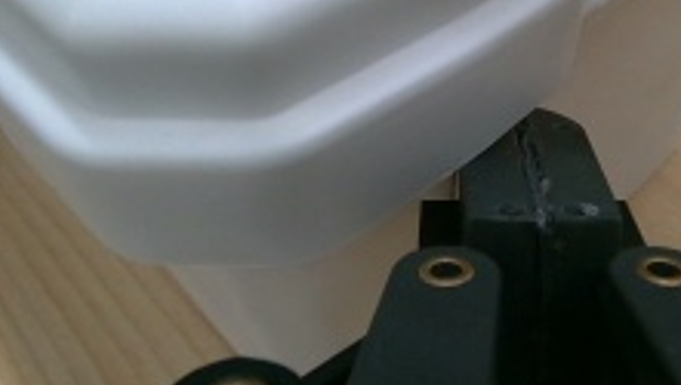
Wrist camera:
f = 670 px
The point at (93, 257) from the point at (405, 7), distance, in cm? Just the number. 18.3
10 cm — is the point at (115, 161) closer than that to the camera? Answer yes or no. yes
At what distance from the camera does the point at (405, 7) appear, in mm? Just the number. 63
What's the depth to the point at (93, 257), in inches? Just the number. 8.8
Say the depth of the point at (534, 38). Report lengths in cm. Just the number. 7.2
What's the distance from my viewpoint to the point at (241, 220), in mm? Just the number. 67
